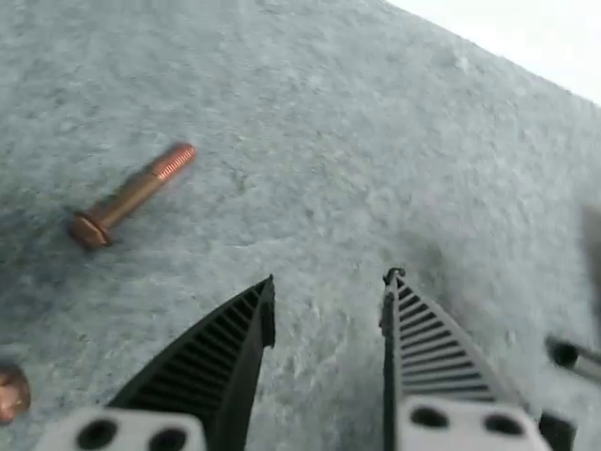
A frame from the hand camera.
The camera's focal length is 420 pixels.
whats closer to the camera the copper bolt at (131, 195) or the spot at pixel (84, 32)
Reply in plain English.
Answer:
When the copper bolt at (131, 195) and the spot at pixel (84, 32) are compared by distance to the camera, the closer is the copper bolt at (131, 195).
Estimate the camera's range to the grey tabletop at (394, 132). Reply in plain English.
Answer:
The z-distance from the camera to the grey tabletop at (394, 132) is 29.8 centimeters.
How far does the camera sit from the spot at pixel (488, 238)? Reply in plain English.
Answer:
The spot at pixel (488, 238) is at a depth of 29.2 centimeters.
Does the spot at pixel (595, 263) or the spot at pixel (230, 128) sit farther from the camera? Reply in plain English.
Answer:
As for the spot at pixel (595, 263) and the spot at pixel (230, 128), the farther away is the spot at pixel (595, 263).
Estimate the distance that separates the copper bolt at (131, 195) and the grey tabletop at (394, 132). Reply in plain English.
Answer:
From the copper bolt at (131, 195) to the grey tabletop at (394, 132) it is 18.2 centimeters.
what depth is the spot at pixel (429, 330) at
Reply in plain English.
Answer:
The z-distance from the camera to the spot at pixel (429, 330) is 10.0 centimeters.
